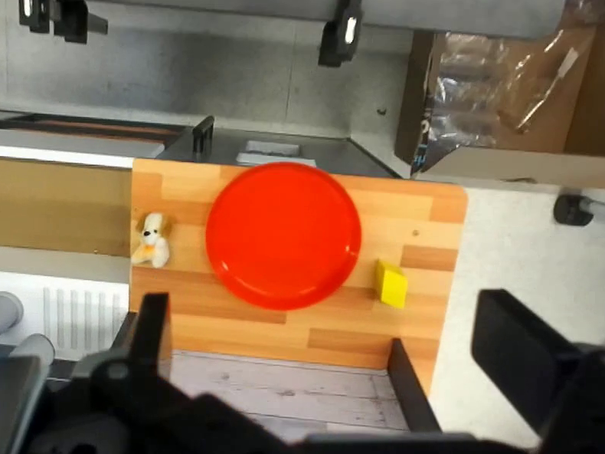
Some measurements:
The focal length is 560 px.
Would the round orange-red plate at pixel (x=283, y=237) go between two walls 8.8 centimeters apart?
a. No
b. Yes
a. No
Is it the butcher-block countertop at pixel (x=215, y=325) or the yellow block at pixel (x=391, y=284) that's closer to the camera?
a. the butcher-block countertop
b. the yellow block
b. the yellow block
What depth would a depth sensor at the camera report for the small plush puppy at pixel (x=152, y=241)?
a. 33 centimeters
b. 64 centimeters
b. 64 centimeters
